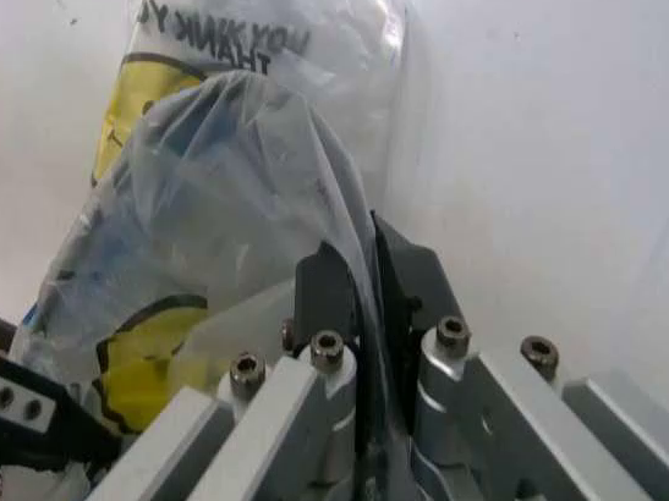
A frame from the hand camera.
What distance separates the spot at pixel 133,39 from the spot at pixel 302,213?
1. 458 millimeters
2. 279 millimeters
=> 2. 279 millimeters
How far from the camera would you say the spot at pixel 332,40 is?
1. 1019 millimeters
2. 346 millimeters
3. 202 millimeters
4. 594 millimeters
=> 2. 346 millimeters
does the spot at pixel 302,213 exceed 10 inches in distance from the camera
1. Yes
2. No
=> 2. No
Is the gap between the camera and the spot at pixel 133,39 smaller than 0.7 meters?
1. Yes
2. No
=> 1. Yes
